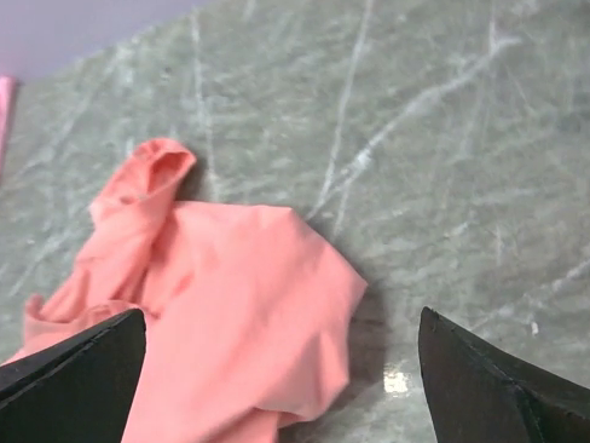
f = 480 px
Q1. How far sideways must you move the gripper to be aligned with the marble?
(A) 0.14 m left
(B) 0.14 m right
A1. (B) 0.14 m right

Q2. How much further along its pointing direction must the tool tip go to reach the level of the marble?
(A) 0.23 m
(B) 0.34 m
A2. (A) 0.23 m

